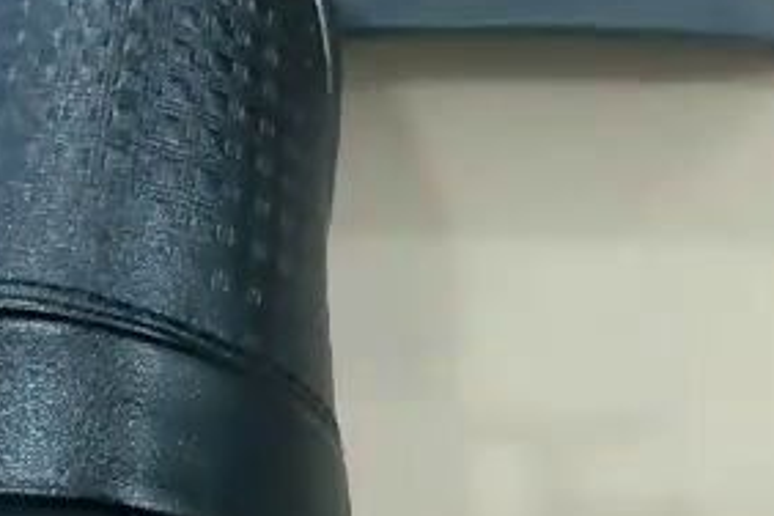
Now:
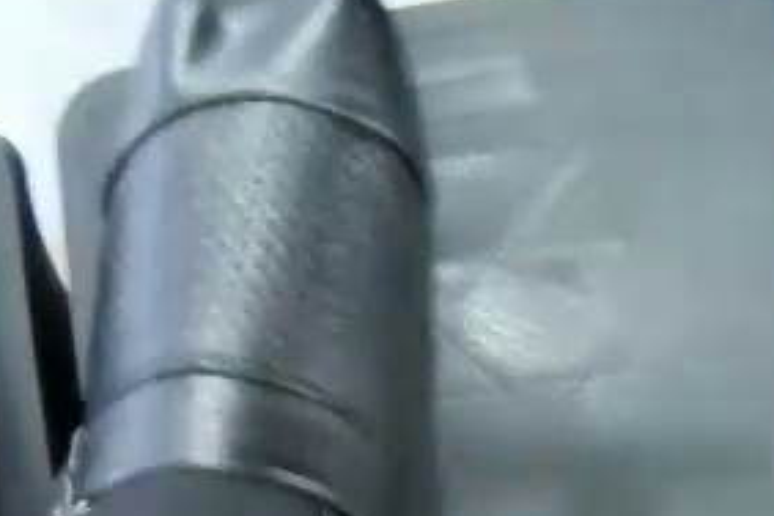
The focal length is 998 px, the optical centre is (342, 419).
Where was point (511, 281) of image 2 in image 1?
out of view
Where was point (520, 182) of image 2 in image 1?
out of view
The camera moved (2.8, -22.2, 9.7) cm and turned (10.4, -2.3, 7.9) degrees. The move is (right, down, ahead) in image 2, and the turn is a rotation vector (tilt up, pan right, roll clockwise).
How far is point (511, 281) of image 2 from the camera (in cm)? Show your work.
Same point in image 1: out of view, so can't triangulate
Depth ≈ 25.5 cm
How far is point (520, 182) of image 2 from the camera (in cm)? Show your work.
Same point in image 1: out of view, so can't triangulate
Depth ≈ 25.2 cm
